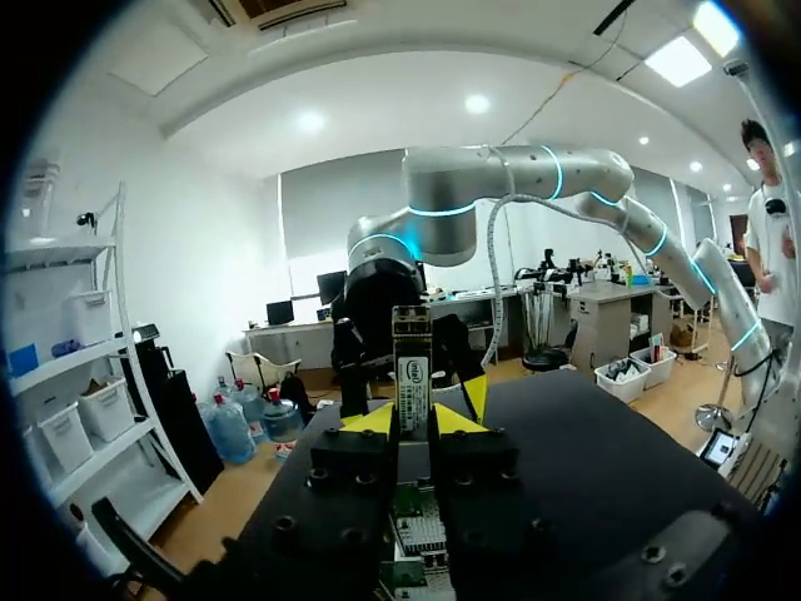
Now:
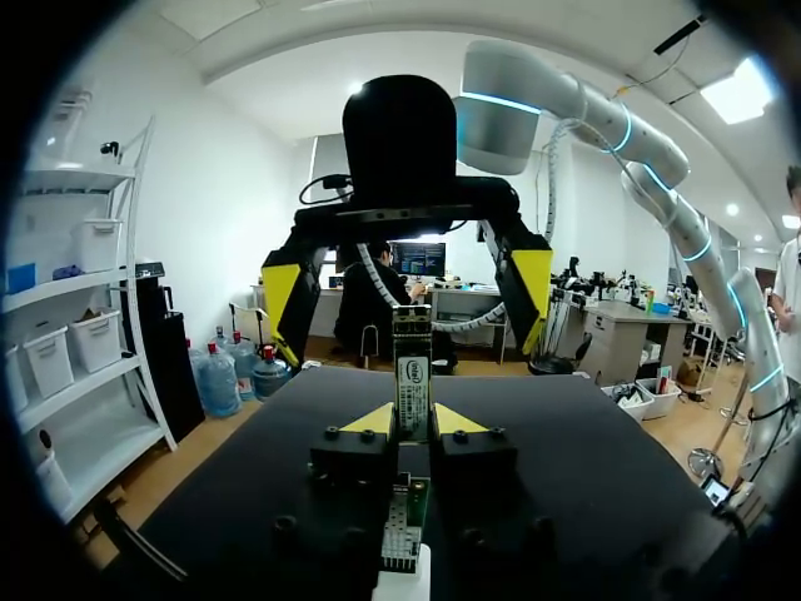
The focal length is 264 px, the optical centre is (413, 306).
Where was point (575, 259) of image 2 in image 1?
[549, 251]
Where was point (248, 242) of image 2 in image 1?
[234, 293]
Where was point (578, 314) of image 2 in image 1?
[562, 303]
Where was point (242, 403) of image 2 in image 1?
[257, 447]
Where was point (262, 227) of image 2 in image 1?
[244, 275]
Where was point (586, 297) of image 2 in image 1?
[566, 285]
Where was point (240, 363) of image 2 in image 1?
[248, 409]
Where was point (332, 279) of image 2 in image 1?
[320, 313]
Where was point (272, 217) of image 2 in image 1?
[251, 263]
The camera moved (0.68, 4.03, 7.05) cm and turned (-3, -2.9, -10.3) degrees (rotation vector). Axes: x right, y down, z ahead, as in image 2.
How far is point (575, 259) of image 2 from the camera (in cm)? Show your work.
Same point in image 1: (549, 251)
Lens distortion: too large to triangulate
Depth ≈ 190.9 cm
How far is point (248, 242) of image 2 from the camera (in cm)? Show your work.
Same point in image 1: (234, 293)
Lens distortion: too large to triangulate
Depth ≈ 223.1 cm
